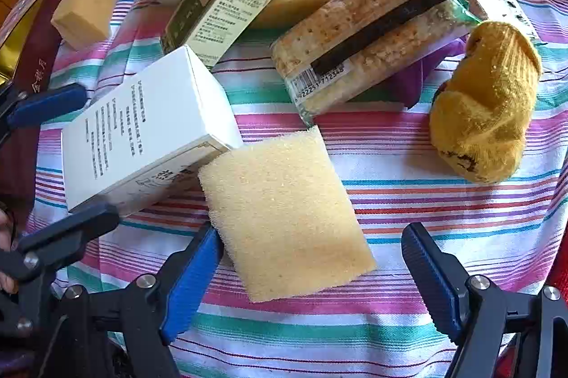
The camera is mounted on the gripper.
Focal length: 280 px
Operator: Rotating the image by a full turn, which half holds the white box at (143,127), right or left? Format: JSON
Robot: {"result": "left"}
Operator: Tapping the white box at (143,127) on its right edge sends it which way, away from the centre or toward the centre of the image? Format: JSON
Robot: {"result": "away from the centre"}
